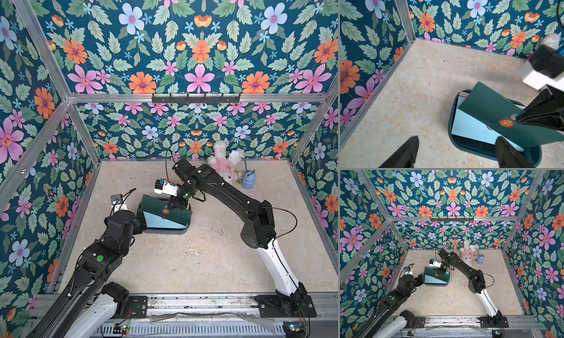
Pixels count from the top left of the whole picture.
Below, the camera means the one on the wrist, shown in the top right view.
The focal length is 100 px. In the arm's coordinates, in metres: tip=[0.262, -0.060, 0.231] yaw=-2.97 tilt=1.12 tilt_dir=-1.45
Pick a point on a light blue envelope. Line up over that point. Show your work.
Light blue envelope: pixel (471, 126)
Going straight down, the gripper lands at: (449, 156)
Offset right in the image ≈ 0.050 m
Offset up in the image ≈ 0.056 m
Image right, in the arm's axes = (cos(yaw), sin(yaw)) = (cos(-2.97), sin(-2.97)) = (-0.985, -0.171)
Image up, in the arm's axes = (-sin(yaw), cos(yaw)) = (0.171, -0.985)
Move = offset right × image right + offset up × image up = 0.050 × (-0.985, -0.171) + 0.056 × (0.171, -0.985) = (-0.040, -0.064) m
New position = tip + move = (0.262, -0.060) + (-0.040, -0.064) = (0.222, -0.124) m
Distance to move = √((-0.040)² + (-0.064)²) = 0.075 m
Lined up before the move (within 0.02 m)? 0.075 ≥ 0.02, so no
